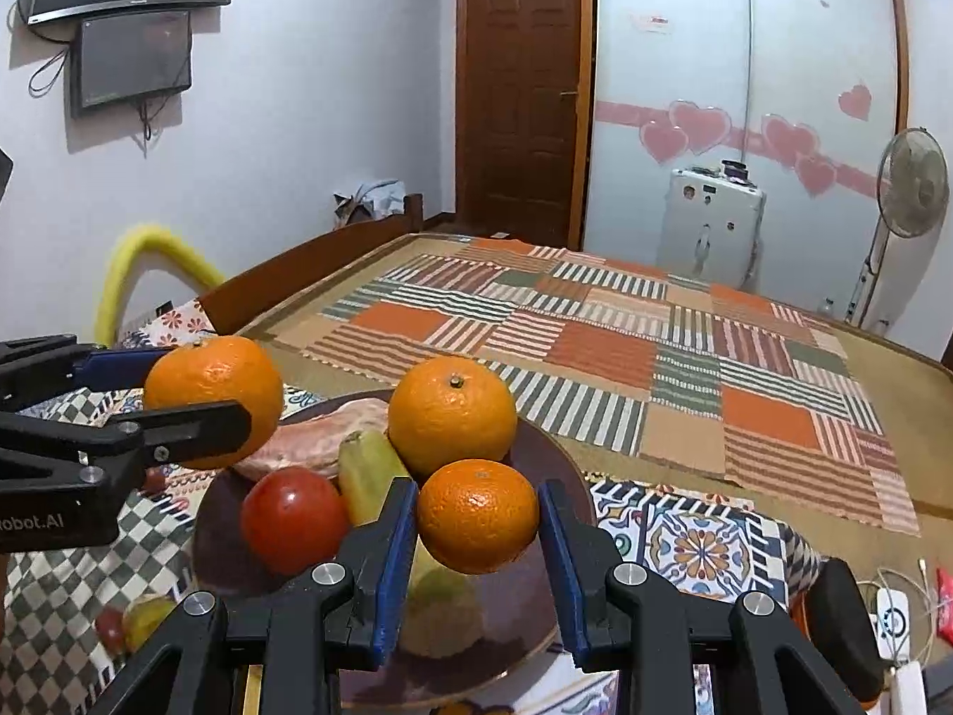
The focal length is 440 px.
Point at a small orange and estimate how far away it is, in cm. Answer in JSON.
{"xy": [478, 515], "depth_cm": 10.4}
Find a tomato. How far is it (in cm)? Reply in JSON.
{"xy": [295, 519], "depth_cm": 15.8}
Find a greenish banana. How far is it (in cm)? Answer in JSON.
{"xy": [364, 477], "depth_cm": 18.2}
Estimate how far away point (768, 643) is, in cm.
5.1
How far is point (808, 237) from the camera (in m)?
1.42
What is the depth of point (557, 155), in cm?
226.7
